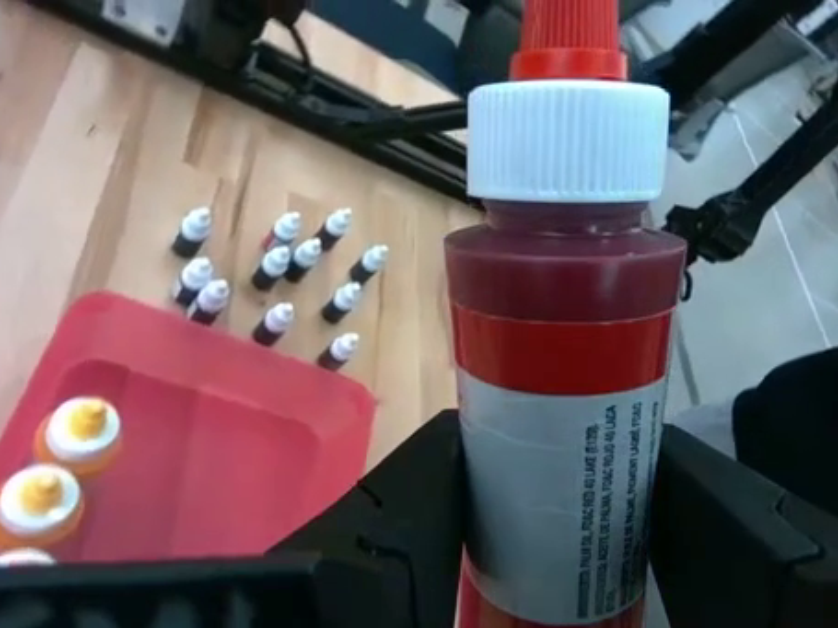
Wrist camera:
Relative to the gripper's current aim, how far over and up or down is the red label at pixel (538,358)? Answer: left: 0.2 inches, up: 1.1 inches
